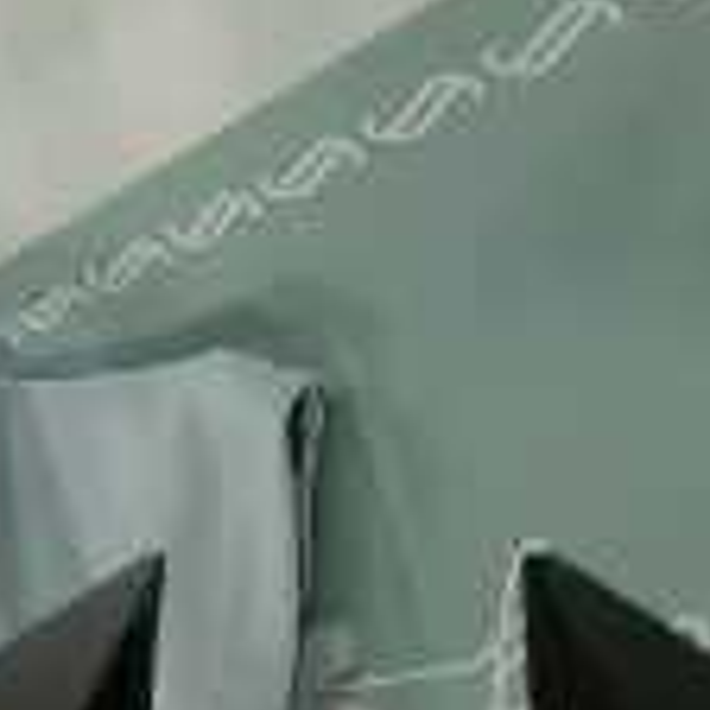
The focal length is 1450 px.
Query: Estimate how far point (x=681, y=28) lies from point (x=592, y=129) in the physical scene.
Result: 2.6 centimeters
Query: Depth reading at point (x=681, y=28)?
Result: 26.7 centimeters
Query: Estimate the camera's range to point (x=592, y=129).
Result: 28.2 centimeters
